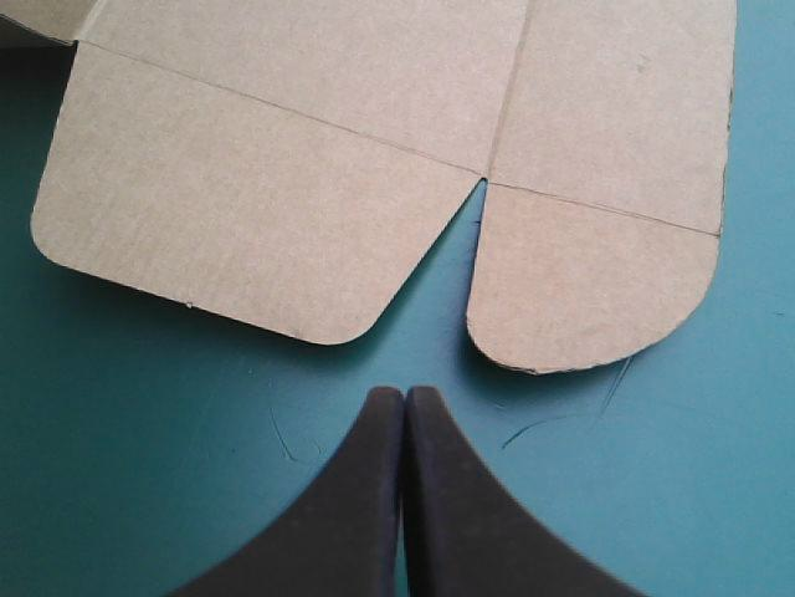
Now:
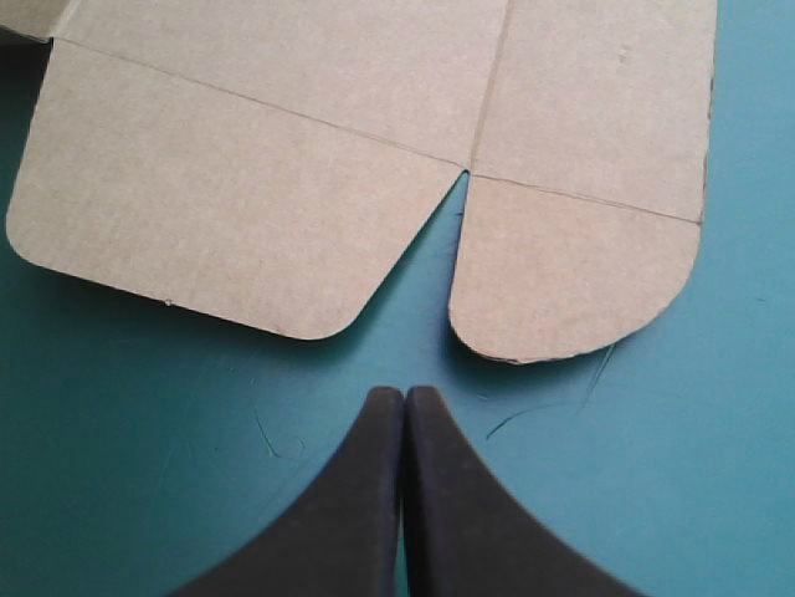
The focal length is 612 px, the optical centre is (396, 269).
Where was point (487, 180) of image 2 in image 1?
[505, 189]
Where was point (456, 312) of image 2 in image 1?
[474, 320]
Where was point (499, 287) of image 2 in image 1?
[517, 296]
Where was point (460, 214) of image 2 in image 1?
[478, 222]
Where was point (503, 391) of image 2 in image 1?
[520, 399]
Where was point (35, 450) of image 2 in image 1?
[54, 450]
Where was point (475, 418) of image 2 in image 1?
[490, 427]
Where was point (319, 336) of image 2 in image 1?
[337, 341]
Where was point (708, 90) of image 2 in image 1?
[727, 101]
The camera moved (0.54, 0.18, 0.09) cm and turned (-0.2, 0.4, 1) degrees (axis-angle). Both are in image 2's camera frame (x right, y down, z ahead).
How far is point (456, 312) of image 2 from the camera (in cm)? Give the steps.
In image 1: (474, 320)
Lens distortion: small
Corrected for the turn = (474, 320) rotated by (0.2, -0.4, -1) degrees = (470, 316)
Shift in x = 470 − 456 = 14 px
Pixels from centre = 470 − 396 = 74 px
Depth = (focal length × move right − pixels from centre × move ahead) / shift = (612 × 0.54 − 74 × 0.09) / 14 = (330.48 − 6.66) / 14 = 323.82 / 14 = 23.1 cm
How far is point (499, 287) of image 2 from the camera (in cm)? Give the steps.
In image 1: (517, 296)
Lens distortion: small
Corrected for the turn = (517, 296) rotated by (0.2, -0.4, -1) degrees = (513, 292)
Shift in x = 513 − 499 = 14 px
Pixels from centre = 513 − 396 = 117 px
Depth = (focal length × move right − pixels from centre × move ahead) / shift = (612 × 0.54 − 117 × 0.09) / 14 = (330.48 − 10.53) / 14 = 319.95 / 14 = 22.9 cm
